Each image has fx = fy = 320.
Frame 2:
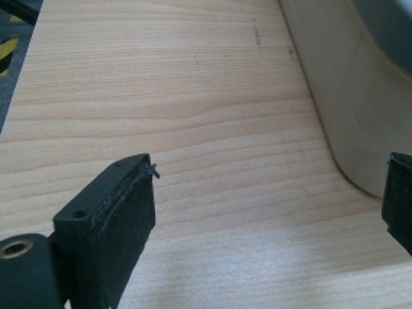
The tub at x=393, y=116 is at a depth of 105 millimeters.
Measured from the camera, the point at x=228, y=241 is 140 millimeters away.
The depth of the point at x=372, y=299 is 124 millimeters.
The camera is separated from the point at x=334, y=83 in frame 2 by 144 millimeters.
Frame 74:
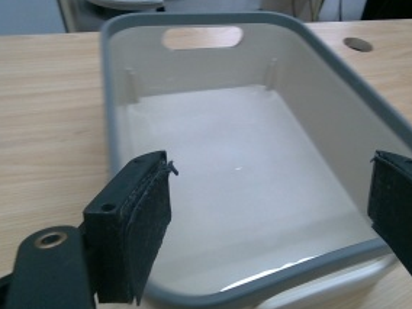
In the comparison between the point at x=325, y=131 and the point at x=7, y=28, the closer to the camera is the point at x=325, y=131.
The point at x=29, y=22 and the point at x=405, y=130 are 1380 millimeters apart.
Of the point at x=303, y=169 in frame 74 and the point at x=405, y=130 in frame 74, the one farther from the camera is the point at x=303, y=169 in frame 74.
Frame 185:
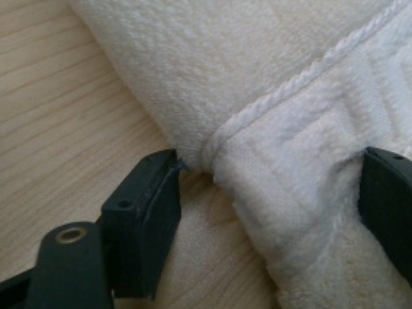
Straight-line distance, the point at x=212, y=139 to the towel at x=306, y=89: 34 millimeters.
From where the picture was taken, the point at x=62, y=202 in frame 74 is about 257 millimeters away.
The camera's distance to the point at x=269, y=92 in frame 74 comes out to 370 millimeters.
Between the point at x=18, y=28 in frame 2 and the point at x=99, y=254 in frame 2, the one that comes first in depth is the point at x=99, y=254 in frame 2.
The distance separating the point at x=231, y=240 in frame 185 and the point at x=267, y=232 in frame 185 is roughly 27 millimeters.
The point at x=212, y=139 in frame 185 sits 89 millimeters from the camera.
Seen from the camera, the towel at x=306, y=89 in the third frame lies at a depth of 95 millimeters.
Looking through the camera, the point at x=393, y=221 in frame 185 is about 77 millimeters away.
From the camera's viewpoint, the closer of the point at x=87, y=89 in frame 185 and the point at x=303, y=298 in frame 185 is the point at x=303, y=298 in frame 185.
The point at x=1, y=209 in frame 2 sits 153 millimeters from the camera.
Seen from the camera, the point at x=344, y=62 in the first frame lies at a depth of 129 millimeters.
